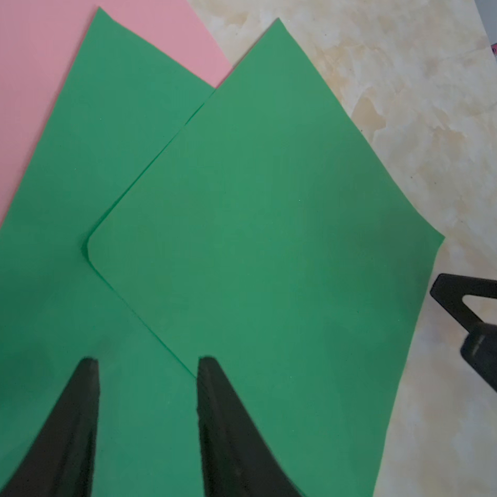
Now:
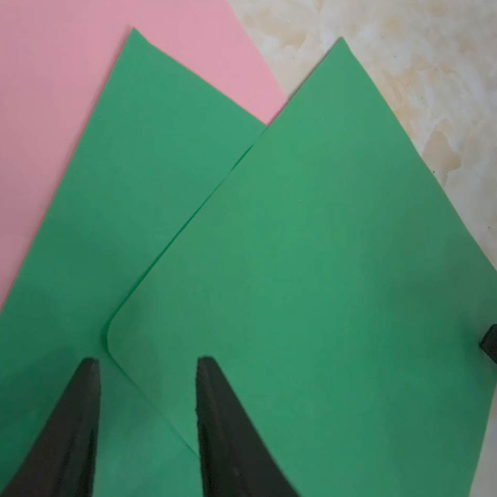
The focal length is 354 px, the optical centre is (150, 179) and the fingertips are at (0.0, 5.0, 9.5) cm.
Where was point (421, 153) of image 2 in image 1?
[350, 114]
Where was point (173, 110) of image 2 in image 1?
[135, 75]
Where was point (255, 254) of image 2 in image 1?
[208, 191]
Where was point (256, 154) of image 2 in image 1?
[206, 112]
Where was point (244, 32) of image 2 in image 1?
[193, 13]
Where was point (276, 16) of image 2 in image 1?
out of view
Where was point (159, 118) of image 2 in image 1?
[124, 81]
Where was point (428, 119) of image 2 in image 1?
[356, 87]
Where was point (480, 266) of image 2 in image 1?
[405, 209]
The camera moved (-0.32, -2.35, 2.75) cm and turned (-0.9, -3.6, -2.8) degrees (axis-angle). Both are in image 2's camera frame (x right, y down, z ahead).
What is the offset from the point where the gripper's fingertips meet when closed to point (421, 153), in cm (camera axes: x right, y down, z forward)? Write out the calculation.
Same point in image 1: (350, 114)
Lens distortion: small
Corrected for the turn = (350, 114) rotated by (0.9, 3.6, 2.8) degrees = (384, 116)
Disparity in x = 384 - 421 = -37 px
Pixels from centre = 384 - 150 = 234 px
Depth = (focal length × move right - pixels from centre × move ahead) / disparity = (354 × (-0.32) - 234 × 2.75) / (-37) = (-113.28 - 643.5) / (-37) = -756.78 / (-37) = 20.5 cm
Right of the camera ≈ 15.8 cm
Down from the camera ≈ -1.4 cm
Offset = (right, down, depth) - fingertips = (15.8, -1.4, 20.5) - (0.0, 5.0, 9.5) = (15.8, -6.4, 11.0) cm
Between the fingers? no
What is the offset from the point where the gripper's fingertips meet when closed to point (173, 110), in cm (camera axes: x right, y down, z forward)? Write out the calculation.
Same point in image 1: (135, 75)
Lens distortion: small, but non-square pixels can throw off triangulation
Depth by eye ≈ 13.7 cm
Right of the camera ≈ 0.9 cm
Down from the camera ≈ -2.5 cm
Offset = (right, down, depth) - fingertips = (0.9, -2.5, 13.7) - (0.0, 5.0, 9.5) = (0.9, -7.5, 4.2) cm
Between the fingers? no
